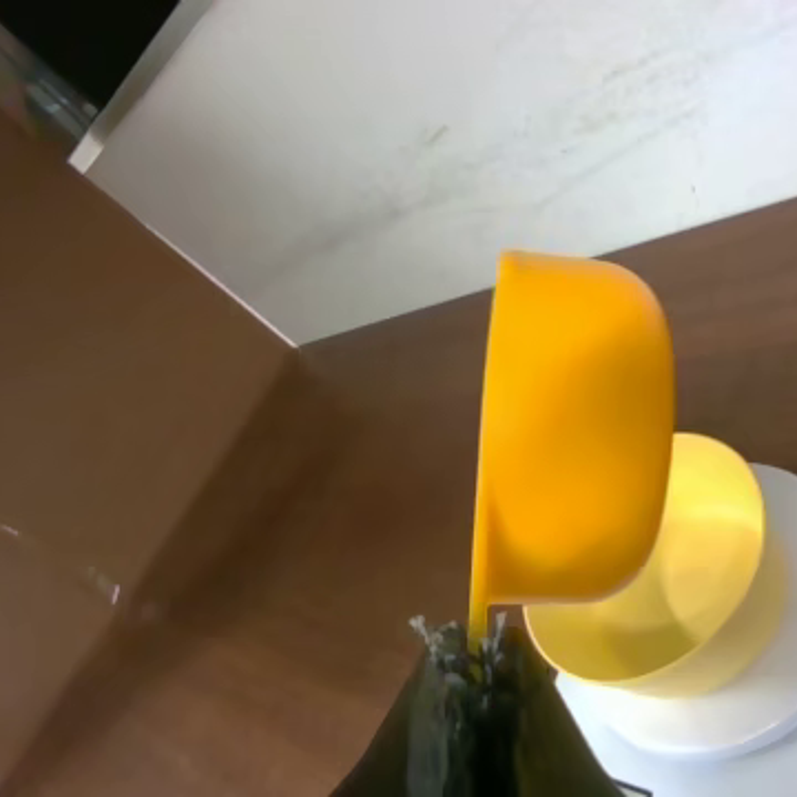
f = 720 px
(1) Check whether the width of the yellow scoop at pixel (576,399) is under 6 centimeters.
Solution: yes
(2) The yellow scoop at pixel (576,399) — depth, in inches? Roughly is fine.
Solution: 4 inches
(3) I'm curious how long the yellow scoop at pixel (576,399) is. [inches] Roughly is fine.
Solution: 2 inches
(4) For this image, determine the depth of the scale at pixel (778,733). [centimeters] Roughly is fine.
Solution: 27 centimeters
